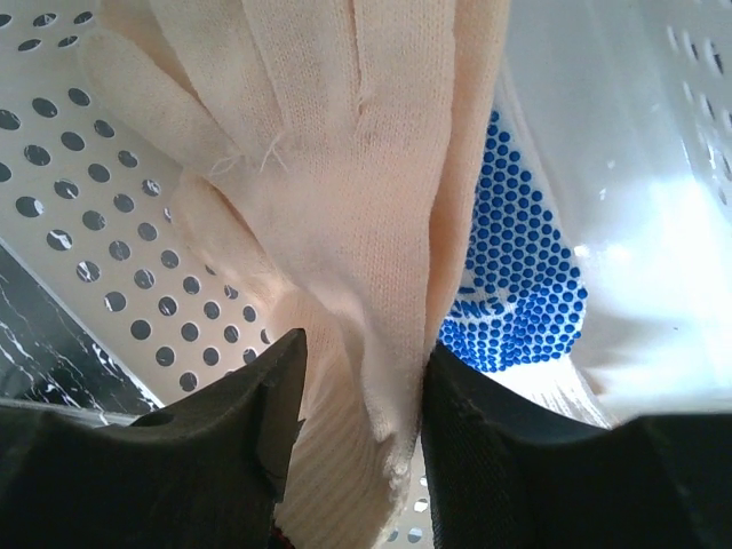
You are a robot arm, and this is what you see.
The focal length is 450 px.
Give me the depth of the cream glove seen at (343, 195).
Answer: 11.7 centimetres.
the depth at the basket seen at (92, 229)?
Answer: 17.6 centimetres.
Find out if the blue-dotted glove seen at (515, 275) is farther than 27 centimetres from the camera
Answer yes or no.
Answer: No.
